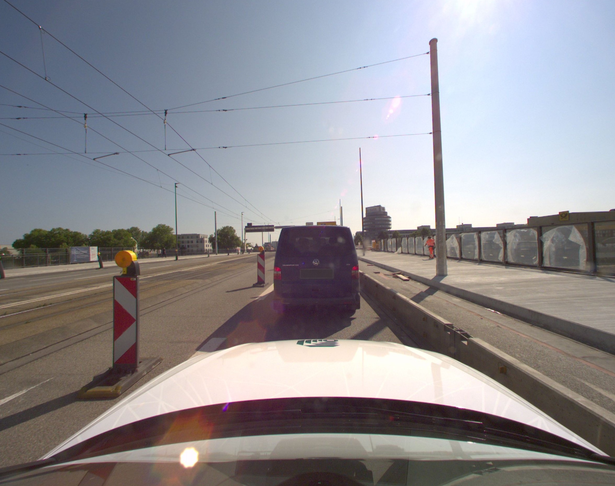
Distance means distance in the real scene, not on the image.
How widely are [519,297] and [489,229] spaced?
9742 mm

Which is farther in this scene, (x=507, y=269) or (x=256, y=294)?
(x=507, y=269)

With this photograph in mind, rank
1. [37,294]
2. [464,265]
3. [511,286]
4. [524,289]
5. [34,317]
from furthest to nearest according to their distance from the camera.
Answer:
[464,265] > [37,294] > [511,286] > [524,289] > [34,317]

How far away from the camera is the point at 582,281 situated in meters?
7.37

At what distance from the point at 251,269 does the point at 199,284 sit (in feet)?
22.0

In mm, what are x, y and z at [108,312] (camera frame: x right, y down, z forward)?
(-4193, 1449, 5455)

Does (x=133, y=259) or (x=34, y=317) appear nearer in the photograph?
(x=34, y=317)

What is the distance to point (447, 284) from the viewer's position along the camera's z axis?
27.1 feet

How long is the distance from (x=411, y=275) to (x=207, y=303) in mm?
8758

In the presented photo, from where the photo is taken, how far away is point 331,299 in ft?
16.4

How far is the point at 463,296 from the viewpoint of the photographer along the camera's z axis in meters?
7.30

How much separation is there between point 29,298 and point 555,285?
48.5 ft

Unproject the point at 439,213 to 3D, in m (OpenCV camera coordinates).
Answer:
(5.40, -1.21, 10.24)

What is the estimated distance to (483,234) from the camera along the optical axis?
47.1 ft

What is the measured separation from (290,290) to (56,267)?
31.7m

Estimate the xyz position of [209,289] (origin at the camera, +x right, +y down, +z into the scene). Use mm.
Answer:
(-3374, 1602, 8831)

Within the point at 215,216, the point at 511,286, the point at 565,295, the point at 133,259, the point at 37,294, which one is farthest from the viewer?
the point at 215,216

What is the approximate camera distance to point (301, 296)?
16.7 ft

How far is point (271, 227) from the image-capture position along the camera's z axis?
78296mm

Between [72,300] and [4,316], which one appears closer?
[4,316]

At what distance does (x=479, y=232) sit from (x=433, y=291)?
8.91 metres

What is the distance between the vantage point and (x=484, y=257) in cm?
1431

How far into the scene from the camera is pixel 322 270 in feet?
16.9
